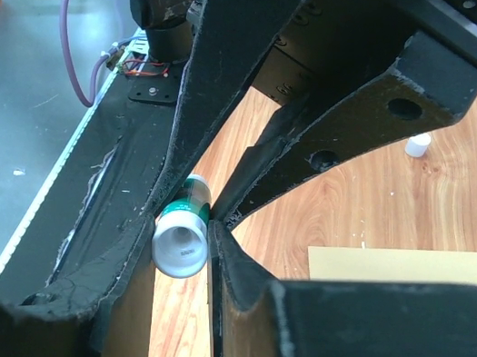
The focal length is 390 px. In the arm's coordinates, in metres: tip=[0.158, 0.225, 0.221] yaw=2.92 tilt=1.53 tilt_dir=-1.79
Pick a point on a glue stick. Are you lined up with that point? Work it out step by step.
Glue stick: pixel (181, 223)
Where the gripper would land, going straight down: (182, 227)
Offset right in the picture ≈ 0.003 m
Offset up in the picture ≈ -0.012 m
Picture right, in the arm's axes = (cos(yaw), sin(yaw)) = (cos(2.92), sin(2.92)) = (-0.976, 0.220)
Picture up, in the arm's axes = (-sin(yaw), cos(yaw)) = (-0.220, -0.976)
Move = offset right * picture right + offset up * picture up = 0.003 * (-0.976, 0.220) + (-0.012) * (-0.220, -0.976) = (0.000, 0.012) m
New position = tip + move = (0.158, 0.225) + (0.000, 0.012) = (0.158, 0.237) m
Distance to move = sqrt(0.000^2 + 0.012^2) = 0.012 m
Lined up (within 0.02 m)? 0.012 < 0.02, so yes
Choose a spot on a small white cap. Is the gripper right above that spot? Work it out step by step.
Small white cap: pixel (414, 151)
Where the gripper would land, going straight down: (182, 227)
Offset right in the picture ≈ 0.220 m
Offset up in the picture ≈ 0.201 m
Picture right, in the arm's axes = (cos(yaw), sin(yaw)) = (cos(2.92), sin(2.92)) = (-0.976, 0.220)
Picture up, in the arm's axes = (-sin(yaw), cos(yaw)) = (-0.220, -0.976)
Move = offset right * picture right + offset up * picture up = 0.220 * (-0.976, 0.220) + 0.201 * (-0.220, -0.976) = (-0.259, -0.148) m
New position = tip + move = (0.158, 0.225) + (-0.259, -0.148) = (-0.101, 0.077) m
Distance to move = sqrt((-0.259)^2 + (-0.148)^2) = 0.298 m
Lined up (within 0.02 m)? 0.298 >= 0.02, so no
